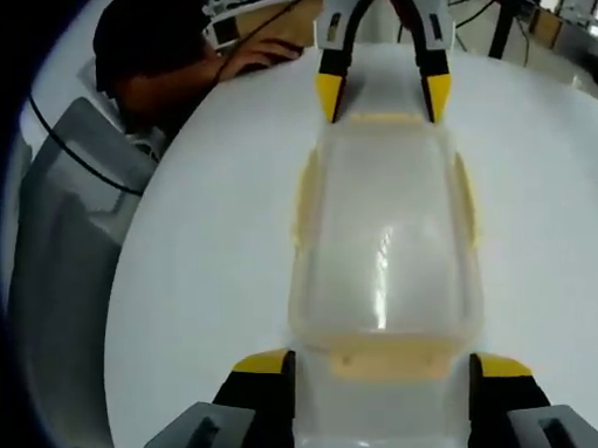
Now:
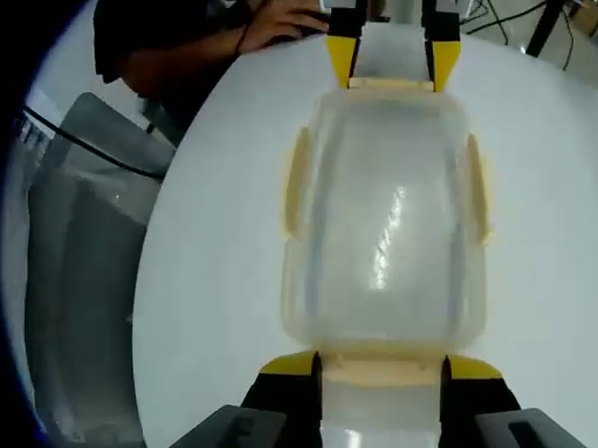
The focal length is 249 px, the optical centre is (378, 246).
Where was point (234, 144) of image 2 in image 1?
[214, 156]
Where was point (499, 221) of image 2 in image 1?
[479, 191]
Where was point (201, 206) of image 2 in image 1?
[181, 214]
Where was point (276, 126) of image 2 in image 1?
[254, 137]
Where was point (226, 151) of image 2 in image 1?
[206, 163]
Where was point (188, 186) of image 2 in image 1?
[170, 198]
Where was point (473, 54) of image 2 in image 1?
hidden
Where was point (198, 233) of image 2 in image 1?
[177, 239]
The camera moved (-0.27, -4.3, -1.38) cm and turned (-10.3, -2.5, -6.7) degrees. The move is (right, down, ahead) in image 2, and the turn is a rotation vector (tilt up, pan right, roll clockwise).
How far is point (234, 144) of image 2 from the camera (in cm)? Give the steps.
Same point in image 1: (214, 156)
Lens distortion: too large to triangulate
Depth ≈ 19.6 cm
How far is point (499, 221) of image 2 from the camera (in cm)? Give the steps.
Same point in image 1: (479, 191)
Lens distortion: too large to triangulate
Depth ≈ 17.5 cm
